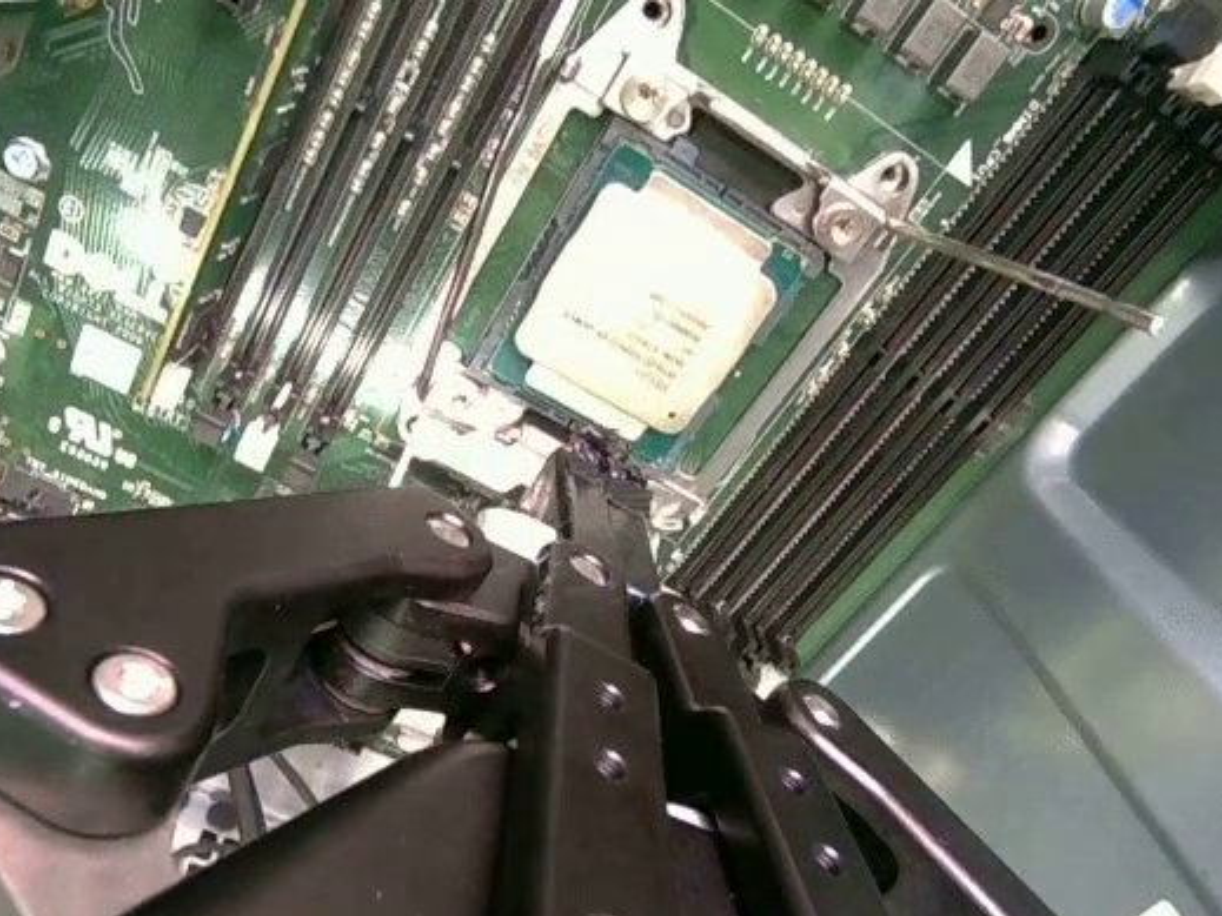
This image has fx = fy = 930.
With the camera unmoved, the horizontal direction the green motherboard at (95, 177) must move in to be centred is right.
The position of the cpu at (655, 307), relative to the green motherboard at (95, 177) in the camera's left/right, up/down and forward/back directions, is 11.2 centimetres to the right, 2.5 centimetres down and 0.3 centimetres forward.
